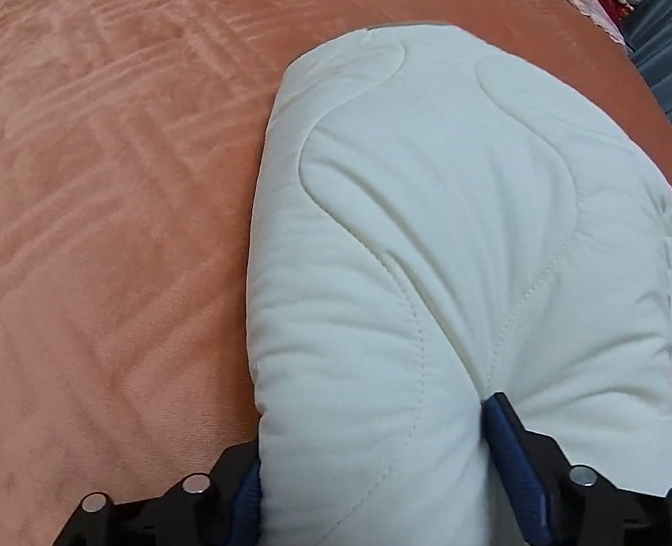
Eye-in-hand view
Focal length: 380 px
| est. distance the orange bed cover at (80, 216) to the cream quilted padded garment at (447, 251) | 17 cm. |
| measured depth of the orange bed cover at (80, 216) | 16 cm. |
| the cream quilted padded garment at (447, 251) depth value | 12 cm. |
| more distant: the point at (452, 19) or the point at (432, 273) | The point at (452, 19). |
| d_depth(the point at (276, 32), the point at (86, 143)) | 8 cm. |
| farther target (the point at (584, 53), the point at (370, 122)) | The point at (584, 53). |
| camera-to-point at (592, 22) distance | 86 cm. |
